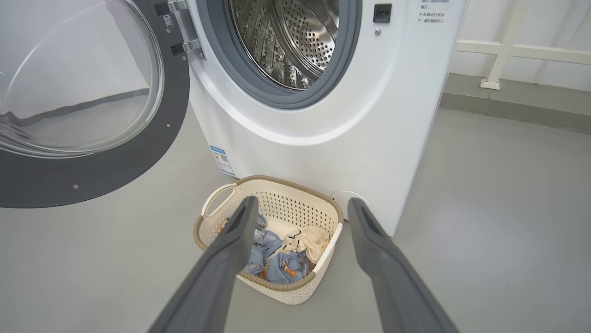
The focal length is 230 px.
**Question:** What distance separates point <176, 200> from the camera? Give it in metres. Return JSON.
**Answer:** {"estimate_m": 0.700}

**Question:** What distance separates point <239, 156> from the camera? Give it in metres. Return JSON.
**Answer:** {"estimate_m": 0.628}

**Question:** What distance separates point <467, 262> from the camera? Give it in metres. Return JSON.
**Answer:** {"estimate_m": 0.454}

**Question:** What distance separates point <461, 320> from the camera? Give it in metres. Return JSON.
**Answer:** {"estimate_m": 0.381}

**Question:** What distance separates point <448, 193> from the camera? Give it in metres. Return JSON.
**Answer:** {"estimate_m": 0.599}

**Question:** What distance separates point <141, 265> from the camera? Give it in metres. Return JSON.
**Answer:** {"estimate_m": 0.542}

